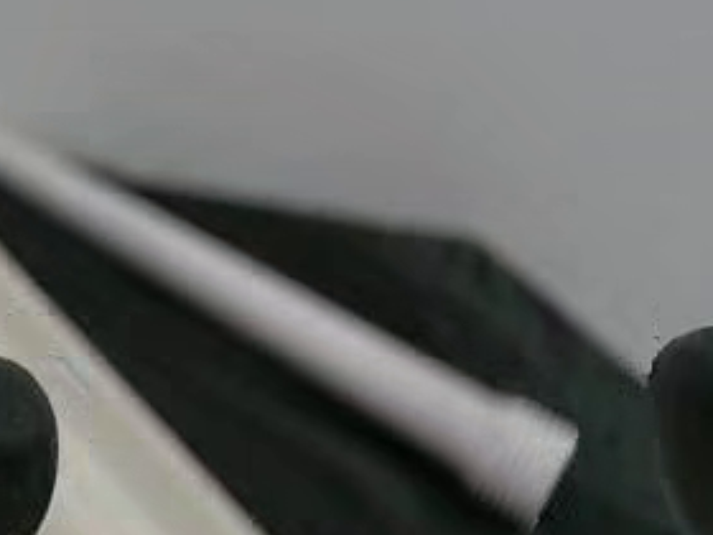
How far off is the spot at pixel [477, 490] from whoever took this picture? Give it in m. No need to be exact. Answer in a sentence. In camera coordinates, the spot at pixel [477, 490] has a depth of 0.48 m.
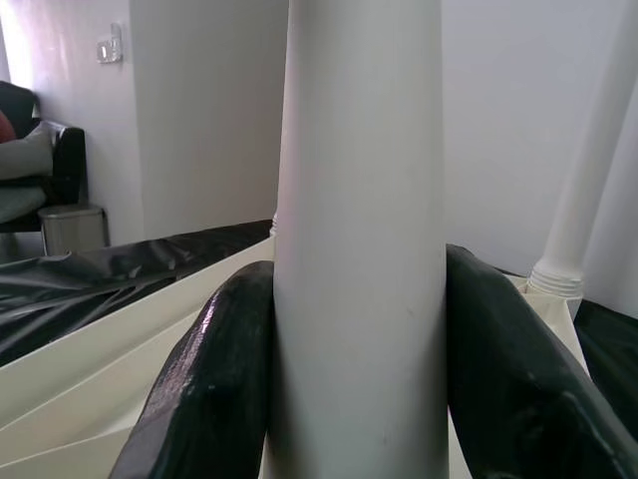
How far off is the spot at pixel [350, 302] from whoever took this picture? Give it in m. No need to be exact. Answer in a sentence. In camera coordinates, the spot at pixel [350, 302] has a depth of 0.07 m.
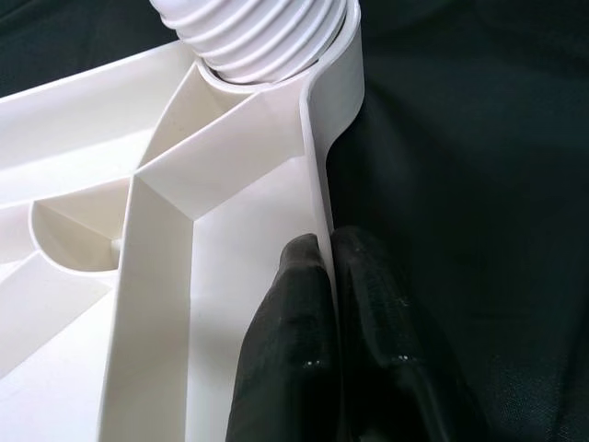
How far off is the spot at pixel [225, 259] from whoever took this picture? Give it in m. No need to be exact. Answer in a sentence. In camera coordinates, the spot at pixel [225, 259] has a depth of 0.14 m.
